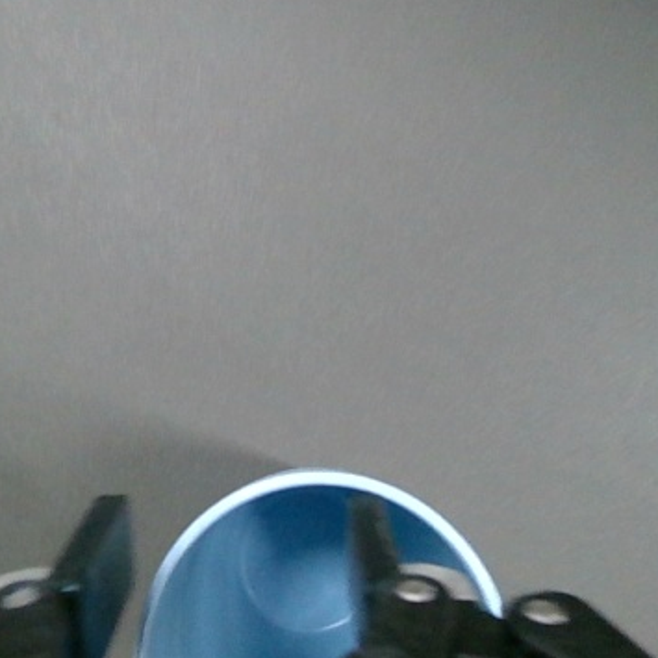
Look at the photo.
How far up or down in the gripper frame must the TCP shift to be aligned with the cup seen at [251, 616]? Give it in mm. down 43
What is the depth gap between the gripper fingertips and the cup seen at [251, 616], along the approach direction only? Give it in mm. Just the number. 53
